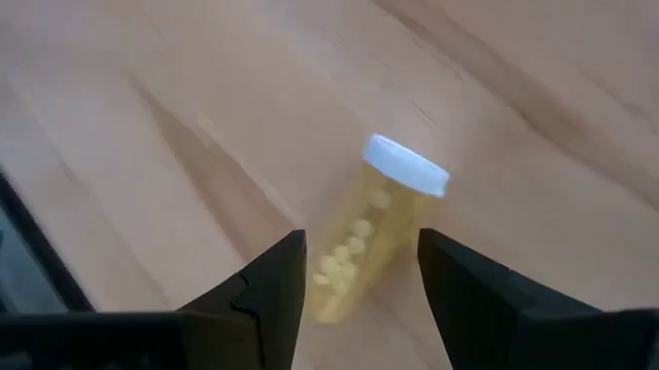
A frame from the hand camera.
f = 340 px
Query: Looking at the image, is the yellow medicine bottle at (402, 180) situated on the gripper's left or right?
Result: Right for the yellow medicine bottle at (402, 180).
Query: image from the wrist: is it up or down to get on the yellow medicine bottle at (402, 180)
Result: Up, in its own frame.
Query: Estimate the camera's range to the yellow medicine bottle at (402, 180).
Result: Maybe 4.3 inches.
